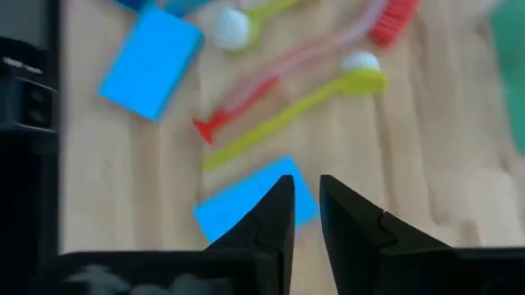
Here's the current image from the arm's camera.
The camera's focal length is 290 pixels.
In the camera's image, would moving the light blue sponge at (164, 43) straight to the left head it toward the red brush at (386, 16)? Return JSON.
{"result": "no"}
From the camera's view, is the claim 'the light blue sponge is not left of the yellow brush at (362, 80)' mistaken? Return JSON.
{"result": "yes"}
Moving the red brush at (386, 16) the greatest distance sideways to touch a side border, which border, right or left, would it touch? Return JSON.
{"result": "left"}
